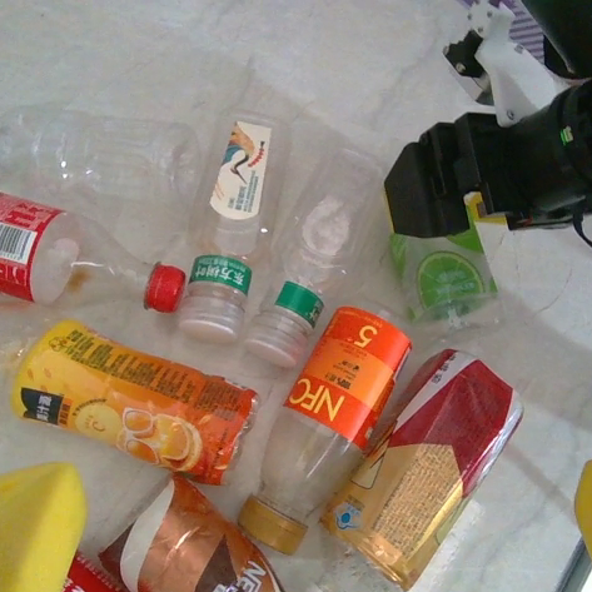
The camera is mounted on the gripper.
Question: Reading the scene left to right like a line of text, which comes first, the red-and-tan-labelled bottle seen at (433, 463) or the amber cap seen at (273, 526)?
Answer: the amber cap

Question: If you sort the red-and-tan-labelled bottle seen at (433, 463) and the yellow-and-orange juice-labelled bottle seen at (133, 403) by negative x ascending, which is at index 0, the yellow-and-orange juice-labelled bottle seen at (133, 403) or the red-and-tan-labelled bottle seen at (433, 463)?
Answer: the red-and-tan-labelled bottle

Question: With x increasing rightward in the image, would sorting the list [the yellow-and-orange juice-labelled bottle seen at (133, 403), the amber cap seen at (273, 526)] by ascending x leave it unchanged?
Answer: yes

